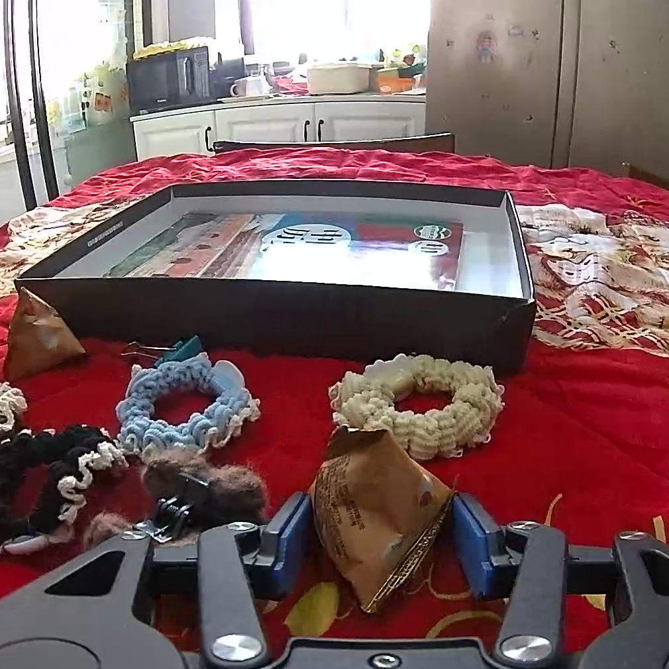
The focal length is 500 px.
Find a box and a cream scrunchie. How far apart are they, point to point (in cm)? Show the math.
Box: pixel (362, 271), depth ≈ 32.8 cm
Cream scrunchie: pixel (362, 399), depth ≈ 19.1 cm
Offset across the image ≈ 8.2 cm
Depth offset = 32.8 - 19.1 = 13.7 cm
Total distance = √(offset across the image² + depth offset²) = √(8.2² + 13.7²) = 16.0 cm
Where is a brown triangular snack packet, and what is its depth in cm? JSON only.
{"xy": [42, 342], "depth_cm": 23.2}
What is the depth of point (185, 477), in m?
0.146
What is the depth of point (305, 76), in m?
1.804
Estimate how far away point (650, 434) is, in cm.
20.1
